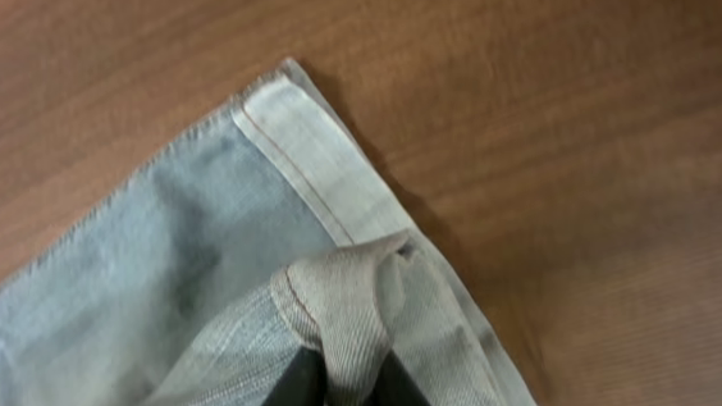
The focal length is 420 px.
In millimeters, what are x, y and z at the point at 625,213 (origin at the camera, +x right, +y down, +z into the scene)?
(101, 4, 160)

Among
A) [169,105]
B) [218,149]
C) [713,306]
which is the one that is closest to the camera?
[713,306]

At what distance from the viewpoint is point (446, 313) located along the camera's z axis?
0.154m

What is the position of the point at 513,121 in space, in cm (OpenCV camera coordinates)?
(6.4, -3.4, 17.4)

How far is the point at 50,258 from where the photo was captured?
0.757 ft

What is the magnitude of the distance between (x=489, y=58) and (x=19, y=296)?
0.286 m

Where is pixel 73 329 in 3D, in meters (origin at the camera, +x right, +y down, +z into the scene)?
(-0.160, 0.070, 0.225)

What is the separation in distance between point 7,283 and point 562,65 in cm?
32.0

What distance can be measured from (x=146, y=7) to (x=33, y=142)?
110 mm

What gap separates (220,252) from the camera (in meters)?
0.203

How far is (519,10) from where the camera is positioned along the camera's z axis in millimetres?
177

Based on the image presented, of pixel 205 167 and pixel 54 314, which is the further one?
pixel 54 314

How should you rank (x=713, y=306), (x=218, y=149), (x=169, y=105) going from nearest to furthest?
(x=713, y=306), (x=218, y=149), (x=169, y=105)

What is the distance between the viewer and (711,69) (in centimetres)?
15.6

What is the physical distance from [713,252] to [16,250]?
0.351 m

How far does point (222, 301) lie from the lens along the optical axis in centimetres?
20.1

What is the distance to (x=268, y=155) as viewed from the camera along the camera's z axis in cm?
19.2

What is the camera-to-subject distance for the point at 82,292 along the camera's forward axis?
223 millimetres

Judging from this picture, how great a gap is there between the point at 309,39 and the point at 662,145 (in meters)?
0.158

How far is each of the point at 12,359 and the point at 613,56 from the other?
347mm

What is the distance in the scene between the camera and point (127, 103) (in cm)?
23.1

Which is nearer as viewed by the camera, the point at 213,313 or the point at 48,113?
the point at 213,313
